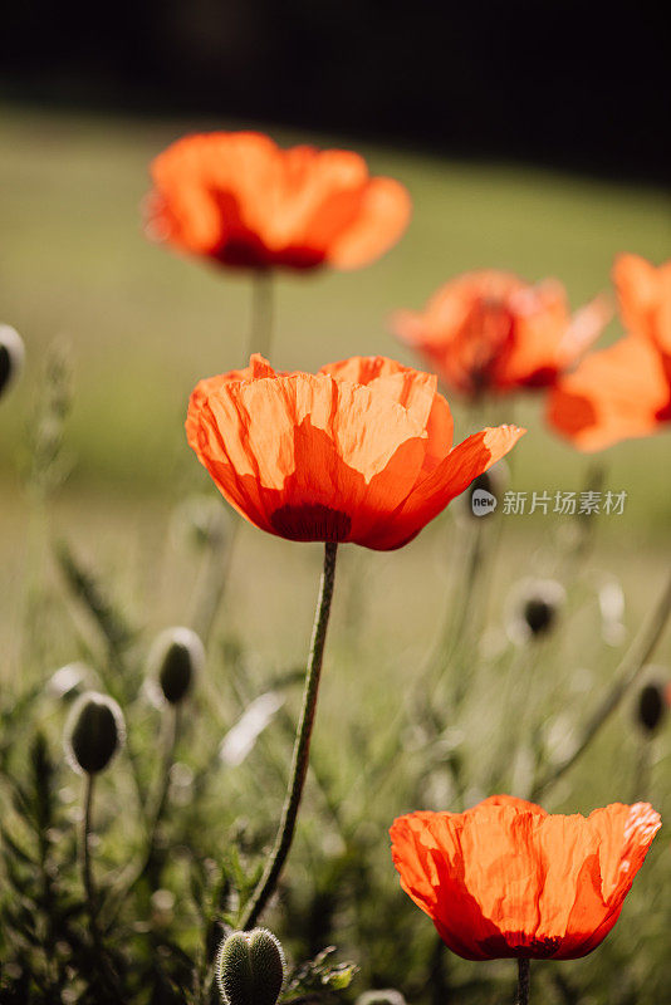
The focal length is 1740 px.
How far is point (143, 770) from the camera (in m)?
0.84
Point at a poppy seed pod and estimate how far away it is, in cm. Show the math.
Location: (93, 733)
Endpoints: (86, 773), (101, 695)
Apparent span = √((101 − 86)² + (773 − 695)²) = 79 px
Physical span ≈ 2.9 cm
Distance from the camera = focal length × physical span / apparent span = 1740 × 2.9 / 79 = 63.9 cm
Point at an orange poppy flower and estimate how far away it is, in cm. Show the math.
Location: (337, 449)
Endpoints: (189, 434), (495, 461)
Apparent span = √((495 − 189)² + (461 − 434)²) = 307 px
Physical span ≈ 10.1 cm
Distance from the camera = focal length × physical span / apparent span = 1740 × 10.1 / 307 = 57.2 cm
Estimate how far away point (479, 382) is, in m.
0.90
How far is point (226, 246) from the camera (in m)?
0.91
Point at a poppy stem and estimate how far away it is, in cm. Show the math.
Location: (300, 749)
Endpoints: (251, 926), (334, 542)
Apparent span = √((334 − 251)² + (926 − 542)²) = 393 px
Physical span ≈ 12.7 cm
Distance from the camera = focal length × physical span / apparent span = 1740 × 12.7 / 393 = 56.2 cm
